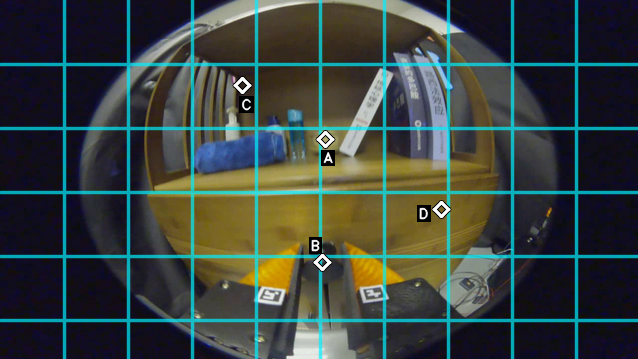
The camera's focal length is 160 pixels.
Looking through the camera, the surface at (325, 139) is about 426 millimeters away.
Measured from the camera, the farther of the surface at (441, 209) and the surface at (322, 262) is the surface at (441, 209).
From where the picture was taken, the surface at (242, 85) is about 438 millimeters away.
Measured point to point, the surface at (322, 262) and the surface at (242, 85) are 665 millimeters apart.
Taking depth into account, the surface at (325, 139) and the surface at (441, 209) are 352 millimeters apart.
